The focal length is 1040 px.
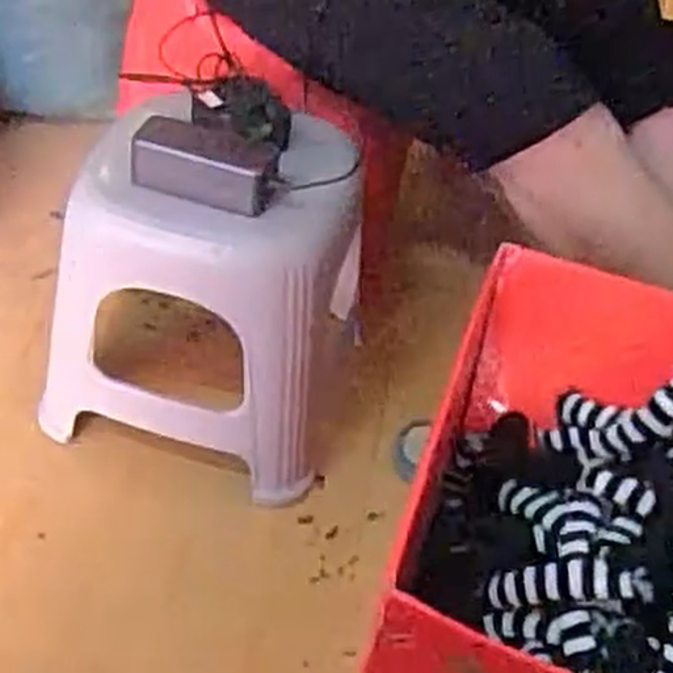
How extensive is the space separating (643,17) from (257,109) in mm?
431

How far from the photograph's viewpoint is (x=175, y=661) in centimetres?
100.4

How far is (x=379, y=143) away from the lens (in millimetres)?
1311

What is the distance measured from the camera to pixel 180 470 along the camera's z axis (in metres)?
1.145

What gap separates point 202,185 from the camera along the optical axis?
0.969 metres

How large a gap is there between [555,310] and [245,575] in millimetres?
411

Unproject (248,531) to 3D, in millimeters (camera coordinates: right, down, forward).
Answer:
(-94, 205, 1096)

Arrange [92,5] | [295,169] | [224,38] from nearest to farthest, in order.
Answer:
[295,169] < [224,38] < [92,5]

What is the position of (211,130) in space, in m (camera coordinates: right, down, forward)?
(-0.125, -0.205, 1.017)

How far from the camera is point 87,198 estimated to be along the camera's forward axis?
1.008 m

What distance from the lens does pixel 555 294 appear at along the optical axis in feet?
2.958

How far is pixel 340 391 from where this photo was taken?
1205 mm

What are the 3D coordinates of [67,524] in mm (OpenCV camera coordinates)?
(-285, 199, 1080)

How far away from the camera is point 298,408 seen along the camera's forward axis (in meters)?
1.045

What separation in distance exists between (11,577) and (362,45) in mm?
711

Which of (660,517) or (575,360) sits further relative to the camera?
(575,360)

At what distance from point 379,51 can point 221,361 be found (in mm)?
424

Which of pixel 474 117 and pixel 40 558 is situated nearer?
pixel 40 558

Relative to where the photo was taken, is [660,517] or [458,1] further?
[458,1]

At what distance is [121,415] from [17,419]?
0.192m

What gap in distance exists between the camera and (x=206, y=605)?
1.040 metres

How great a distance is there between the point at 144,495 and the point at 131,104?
0.422 m

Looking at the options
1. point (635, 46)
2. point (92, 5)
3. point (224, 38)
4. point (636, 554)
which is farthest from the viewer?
point (92, 5)
